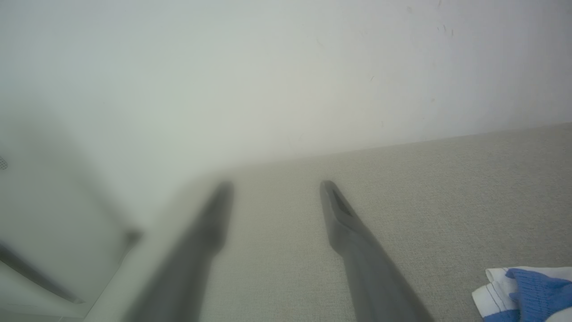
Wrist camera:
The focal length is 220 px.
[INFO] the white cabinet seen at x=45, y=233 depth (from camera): 60.8 cm
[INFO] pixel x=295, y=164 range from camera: 49.9 cm
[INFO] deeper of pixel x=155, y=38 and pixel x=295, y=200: pixel x=155, y=38
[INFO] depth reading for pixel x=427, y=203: 30.3 cm
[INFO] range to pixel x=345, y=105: 59.6 cm
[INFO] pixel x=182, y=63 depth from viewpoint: 57.5 cm
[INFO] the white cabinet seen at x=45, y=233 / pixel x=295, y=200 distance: 76.7 cm
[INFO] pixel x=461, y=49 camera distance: 49.8 cm
